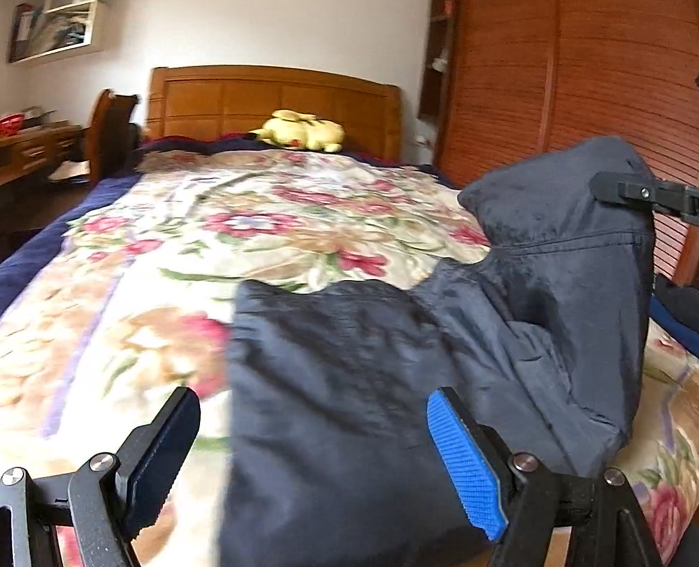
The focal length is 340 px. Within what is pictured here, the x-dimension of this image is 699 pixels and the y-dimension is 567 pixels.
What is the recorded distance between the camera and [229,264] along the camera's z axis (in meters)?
0.488

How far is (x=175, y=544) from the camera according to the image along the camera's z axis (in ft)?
0.433

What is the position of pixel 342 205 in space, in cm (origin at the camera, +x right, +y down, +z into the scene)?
(-1.8, -21.3, 93.0)

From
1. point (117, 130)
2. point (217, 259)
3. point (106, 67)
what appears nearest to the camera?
point (217, 259)

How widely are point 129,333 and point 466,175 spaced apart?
1593 millimetres

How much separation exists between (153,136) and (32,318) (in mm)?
1547

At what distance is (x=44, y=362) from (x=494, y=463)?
0.372 m

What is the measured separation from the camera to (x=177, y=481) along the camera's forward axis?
175mm

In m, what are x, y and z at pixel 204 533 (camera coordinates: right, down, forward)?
(-0.079, 0.142, 0.145)

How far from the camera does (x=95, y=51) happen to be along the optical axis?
3.817ft

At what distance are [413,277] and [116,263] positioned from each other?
18.69 inches

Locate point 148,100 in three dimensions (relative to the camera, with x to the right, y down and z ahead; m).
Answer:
(-1.002, -0.980, 1.384)

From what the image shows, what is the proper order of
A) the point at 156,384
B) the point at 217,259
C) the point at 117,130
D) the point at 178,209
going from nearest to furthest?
the point at 156,384, the point at 217,259, the point at 178,209, the point at 117,130

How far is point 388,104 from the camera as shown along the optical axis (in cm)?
184.7

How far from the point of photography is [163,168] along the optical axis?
114.4 centimetres

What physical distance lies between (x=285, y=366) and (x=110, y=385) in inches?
6.31

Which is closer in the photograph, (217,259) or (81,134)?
(217,259)

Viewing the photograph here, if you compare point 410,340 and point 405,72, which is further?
point 405,72

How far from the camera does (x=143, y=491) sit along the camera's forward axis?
5.8 centimetres

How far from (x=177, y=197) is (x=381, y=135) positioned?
140.9 cm

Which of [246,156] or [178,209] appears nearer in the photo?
[178,209]

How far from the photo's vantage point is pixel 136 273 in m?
0.418

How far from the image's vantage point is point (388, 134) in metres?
1.899
